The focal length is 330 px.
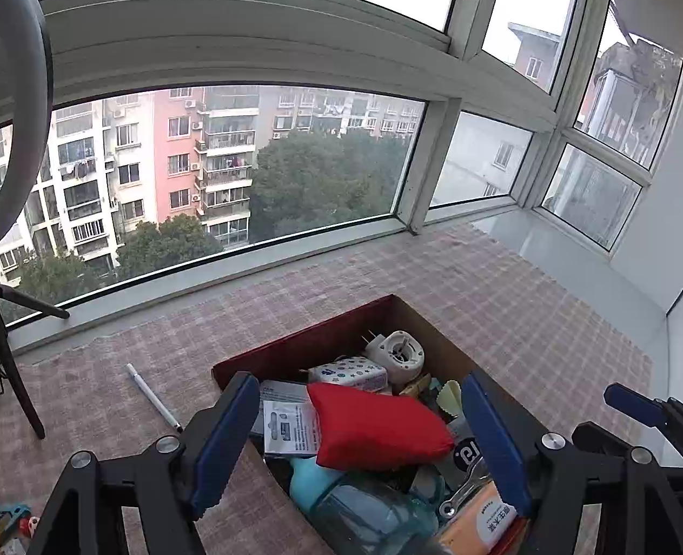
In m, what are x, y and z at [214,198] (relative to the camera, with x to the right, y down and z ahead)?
(-0.197, -0.121, 0.477)

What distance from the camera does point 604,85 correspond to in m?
0.795

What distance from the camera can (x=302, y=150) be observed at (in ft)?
1.728

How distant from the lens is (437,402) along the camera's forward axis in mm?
343

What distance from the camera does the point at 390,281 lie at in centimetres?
60.7

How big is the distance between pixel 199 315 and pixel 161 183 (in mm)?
198

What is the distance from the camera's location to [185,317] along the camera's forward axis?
0.447 meters

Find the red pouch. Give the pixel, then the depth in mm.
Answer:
(378, 428), 244 mm

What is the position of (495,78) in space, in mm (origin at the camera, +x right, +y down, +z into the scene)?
(336, -452, 591)

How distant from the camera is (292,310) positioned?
1.646 ft

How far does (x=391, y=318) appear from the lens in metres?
0.439

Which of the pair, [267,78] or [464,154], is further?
[464,154]

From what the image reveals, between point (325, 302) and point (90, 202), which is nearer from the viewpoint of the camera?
point (90, 202)

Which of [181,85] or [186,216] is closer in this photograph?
[181,85]

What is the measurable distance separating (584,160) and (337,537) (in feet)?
4.521

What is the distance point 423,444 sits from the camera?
0.811ft

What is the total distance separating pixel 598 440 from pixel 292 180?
54.8cm

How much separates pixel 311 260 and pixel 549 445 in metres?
0.567
